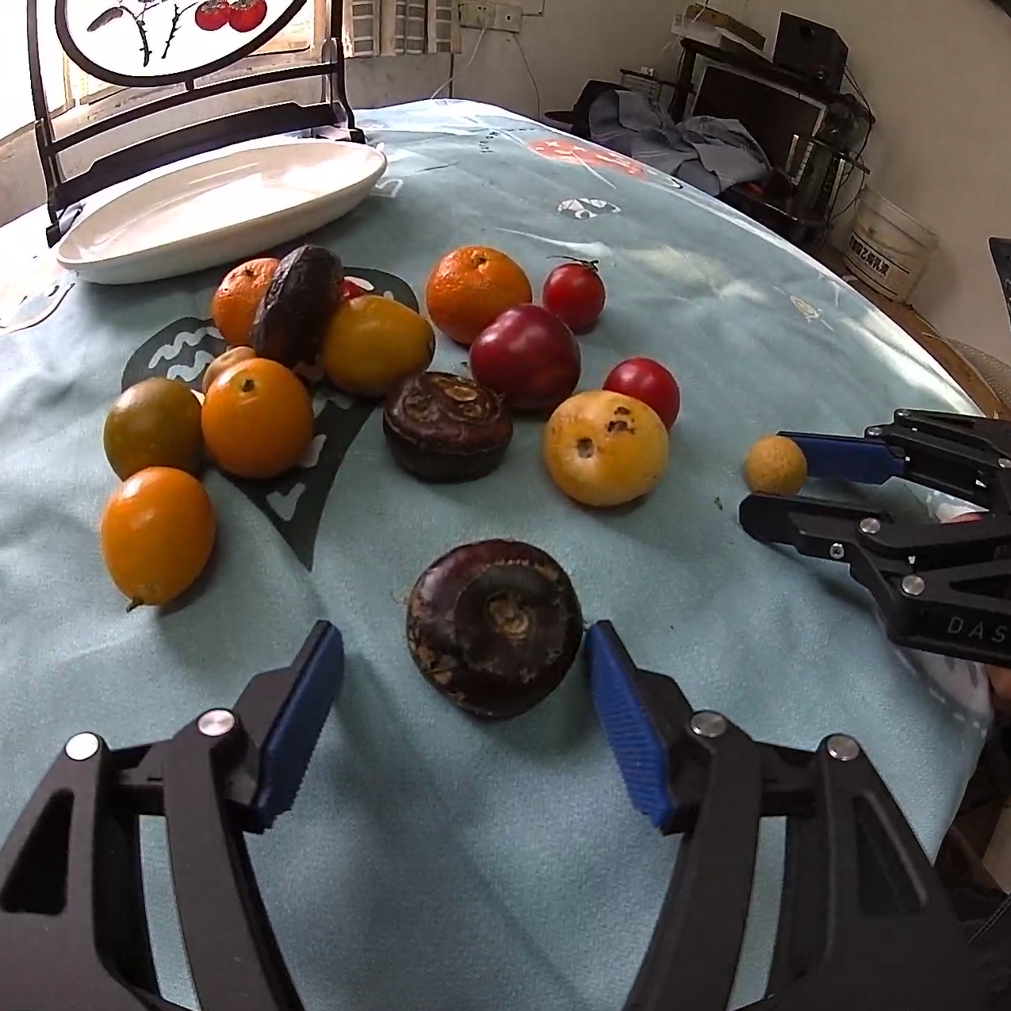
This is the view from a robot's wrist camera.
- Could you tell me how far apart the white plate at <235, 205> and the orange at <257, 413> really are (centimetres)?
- Close to 29.3 centimetres.
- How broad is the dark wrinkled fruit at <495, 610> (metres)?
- I'd say 0.041 metres.
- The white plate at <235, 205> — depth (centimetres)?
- Approximately 30.1 centimetres.
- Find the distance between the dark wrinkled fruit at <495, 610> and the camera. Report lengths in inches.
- Maybe 4.4 inches.
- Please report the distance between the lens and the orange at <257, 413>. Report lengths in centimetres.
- The orange at <257, 413> sits about 13.2 centimetres away.
